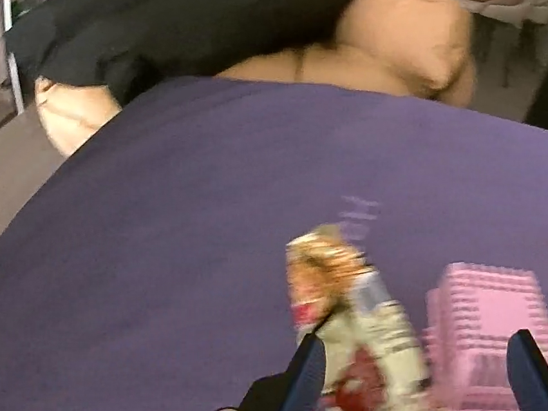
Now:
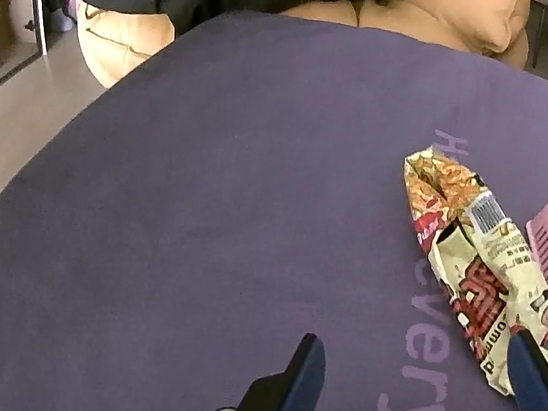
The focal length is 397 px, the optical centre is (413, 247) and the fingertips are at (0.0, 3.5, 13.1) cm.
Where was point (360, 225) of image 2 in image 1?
[254, 312]
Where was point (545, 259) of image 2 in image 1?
[440, 336]
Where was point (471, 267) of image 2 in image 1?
[352, 353]
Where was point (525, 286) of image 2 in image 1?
[401, 376]
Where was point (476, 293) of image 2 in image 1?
[360, 379]
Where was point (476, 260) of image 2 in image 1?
[356, 346]
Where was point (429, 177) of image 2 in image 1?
[314, 260]
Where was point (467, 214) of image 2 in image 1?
[349, 297]
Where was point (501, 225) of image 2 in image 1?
[380, 310]
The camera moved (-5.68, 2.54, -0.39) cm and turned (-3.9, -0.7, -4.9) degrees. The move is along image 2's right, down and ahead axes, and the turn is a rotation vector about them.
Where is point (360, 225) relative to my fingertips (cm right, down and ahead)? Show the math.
In image 1: (254, 312)
Lens distortion: too large to triangulate
Depth ≈ 20.3 cm
Right of the camera = (x - centre x) * depth / focal length = (360 - 413) * 20.3 / 397 = -2.7 cm
Down from the camera = (y - centre y) * depth / focal length = (225 - 247) * 20.3 / 397 = -1.1 cm
Offset = (right, down, depth) - fingertips = (-2.7, -1.1, 20.3) - (0.0, 3.5, 13.1) = (-2.7, -4.6, 7.2) cm
Between the fingers? no
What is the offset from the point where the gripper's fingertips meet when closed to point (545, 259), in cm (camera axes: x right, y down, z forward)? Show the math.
In image 1: (440, 336)
Lens distortion: small
Without the rotation = (440, 336) rotated by (3.9, 0.7, 4.9) degrees = (438, 310)
Disparity in x = 438 - 545 = -107 px
Pixels from centre = 438 - 413 = 25 px
Depth = (focal length * move right - pixels from centre * move ahead) / disparity = (397 * (-5.68) - 25 * (-0.39)) / (-107) = (-2254.96 - (-9.75)) / (-107) = -2245.21 / (-107) = 21.0 cm
Right of the camera ≈ 7.3 cm
Down from the camera ≈ 0.7 cm
Offset = (right, down, depth) - fingertips = (7.3, 0.7, 21.0) - (0.0, 3.5, 13.1) = (7.3, -2.8, 7.9) cm
Between the fingers? no
